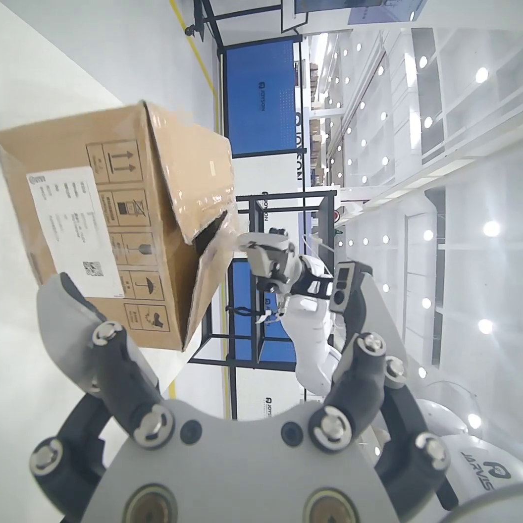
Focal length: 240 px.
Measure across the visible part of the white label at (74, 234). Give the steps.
True span: about 12.4 cm
Endpoints: (58, 170), (91, 297)
Apparent span = sqrt((91 - 58)^2 + (297 - 170)^2) = 131 px
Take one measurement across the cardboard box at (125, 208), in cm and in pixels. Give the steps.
True span: about 22.0 cm
Endpoints: (106, 110), (152, 346)
Apparent span = sqrt((152 - 106)^2 + (346 - 110)^2) = 240 px
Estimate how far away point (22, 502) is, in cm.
21.6
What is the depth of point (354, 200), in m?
5.188
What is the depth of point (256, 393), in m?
3.326
